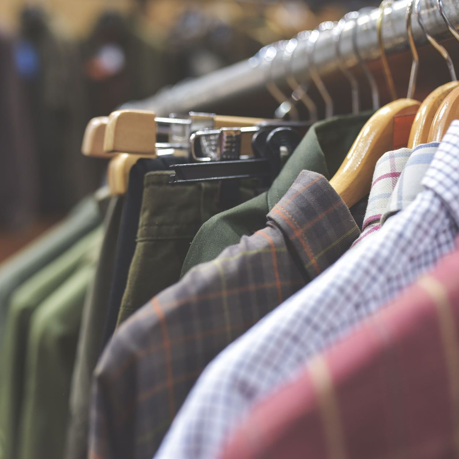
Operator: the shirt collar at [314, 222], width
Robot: About 7.5 cm.
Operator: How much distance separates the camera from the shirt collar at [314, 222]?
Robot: Roughly 56.6 cm from the viewpoint.
